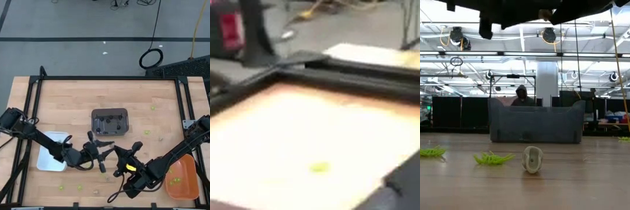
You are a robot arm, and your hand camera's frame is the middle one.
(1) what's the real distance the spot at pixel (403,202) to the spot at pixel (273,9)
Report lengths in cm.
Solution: I get 441.9 centimeters.
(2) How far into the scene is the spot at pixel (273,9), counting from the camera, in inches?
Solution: Approximately 172.8 inches.
